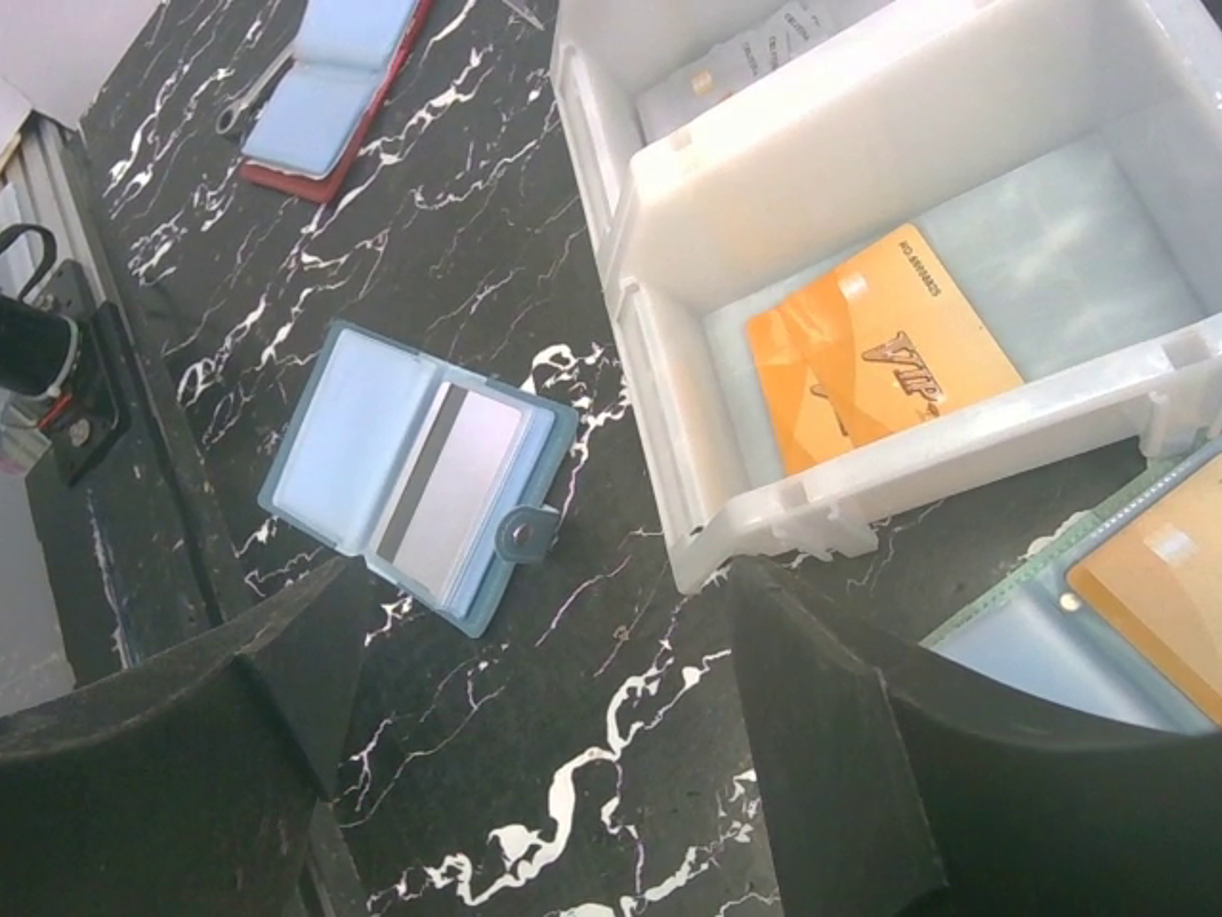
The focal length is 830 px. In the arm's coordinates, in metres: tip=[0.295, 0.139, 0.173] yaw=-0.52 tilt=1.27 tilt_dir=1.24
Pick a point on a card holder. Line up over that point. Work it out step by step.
Card holder: at (329, 428)
Spot straight below the gripper: (794, 658)
Error right in the picture ≈ -0.210 m
Error up in the picture ≈ 0.124 m
Picture right, in the arm's axes = (cos(yaw), sin(yaw)) = (cos(-0.52), sin(-0.52)) = (0.868, -0.497)
Picture up, in the arm's axes = (-sin(yaw), cos(yaw)) = (0.497, 0.868)
Move = error right · picture right + error up · picture up = -0.210 · (0.868, -0.497) + 0.124 · (0.497, 0.868) = (-0.121, 0.212) m
New position = tip + move = (0.295, 0.139) + (-0.121, 0.212) = (0.174, 0.351) m
Distance to move = √((-0.121)² + 0.212²) = 0.244 m
Lined up already (within 0.02 m)? 0.244 ≥ 0.02, so no
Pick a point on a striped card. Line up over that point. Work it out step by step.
Striped card: at (457, 482)
Spot straight below the gripper: (794, 658)
Error right in the picture ≈ -0.136 m
Error up in the picture ≈ 0.085 m
Picture right, in the arm's axes = (cos(yaw), sin(yaw)) = (cos(-0.52), sin(-0.52)) = (0.868, -0.497)
Picture up, in the arm's axes = (-sin(yaw), cos(yaw)) = (0.497, 0.868)
Move = error right · picture right + error up · picture up = -0.136 · (0.868, -0.497) + 0.085 · (0.497, 0.868) = (-0.076, 0.141) m
New position = tip + move = (0.295, 0.139) + (-0.076, 0.141) = (0.219, 0.280) m
Distance to move = √((-0.076)² + 0.141²) = 0.160 m
Lined up already (within 0.02 m)? 0.160 ≥ 0.02, so no
